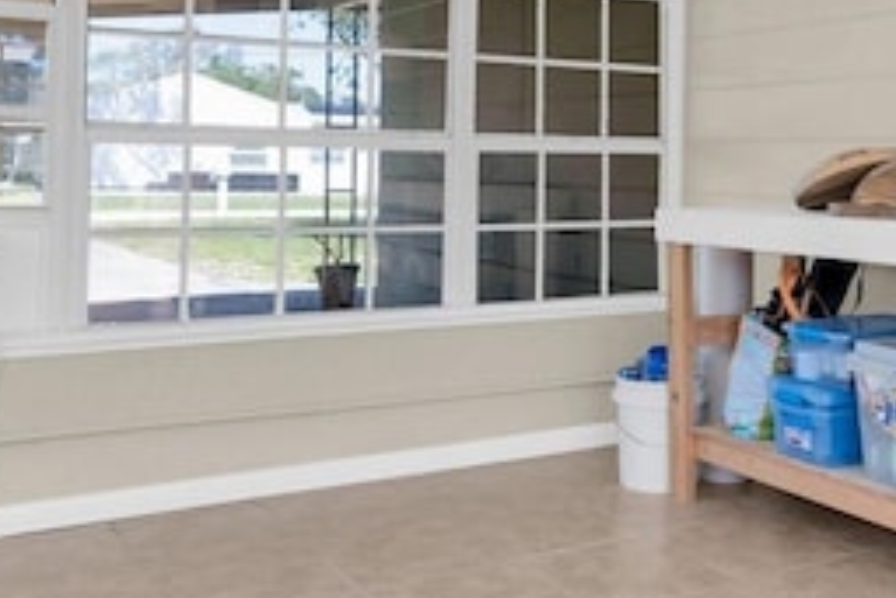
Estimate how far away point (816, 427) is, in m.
3.723
